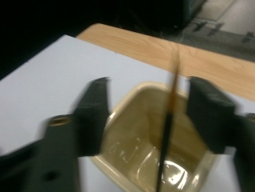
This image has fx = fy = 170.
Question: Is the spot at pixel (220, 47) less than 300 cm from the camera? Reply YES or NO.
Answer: YES

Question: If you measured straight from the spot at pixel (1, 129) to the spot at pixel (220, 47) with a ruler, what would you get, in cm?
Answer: 146.9 cm

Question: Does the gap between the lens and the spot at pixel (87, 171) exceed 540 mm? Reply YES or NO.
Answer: NO

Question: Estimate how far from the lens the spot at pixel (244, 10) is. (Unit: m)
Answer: 1.566 m

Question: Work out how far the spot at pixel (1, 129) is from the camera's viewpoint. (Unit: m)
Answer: 0.320 m

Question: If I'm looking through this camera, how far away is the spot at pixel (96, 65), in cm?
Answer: 36.7 cm

